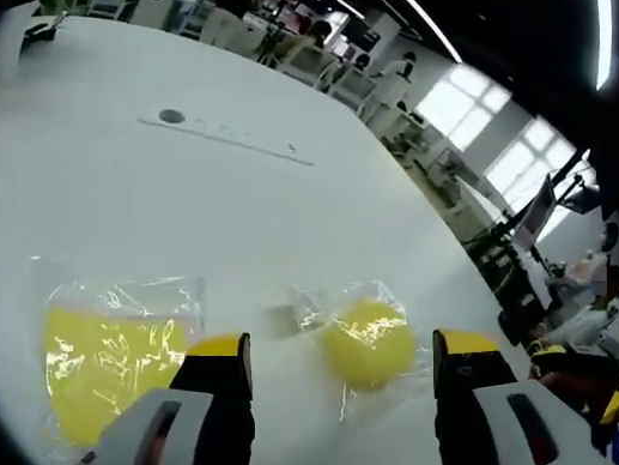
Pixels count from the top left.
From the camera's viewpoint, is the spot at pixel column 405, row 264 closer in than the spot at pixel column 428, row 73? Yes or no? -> yes
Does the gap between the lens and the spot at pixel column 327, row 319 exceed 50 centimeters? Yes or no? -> no
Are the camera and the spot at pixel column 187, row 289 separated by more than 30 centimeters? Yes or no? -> no
